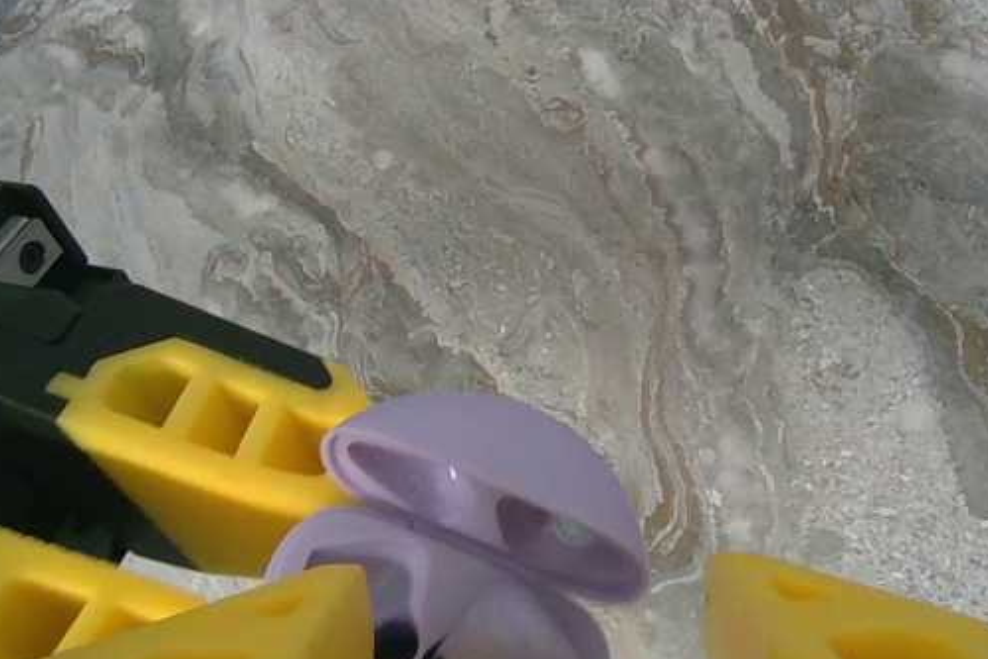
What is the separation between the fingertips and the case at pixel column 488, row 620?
1.1 centimeters.
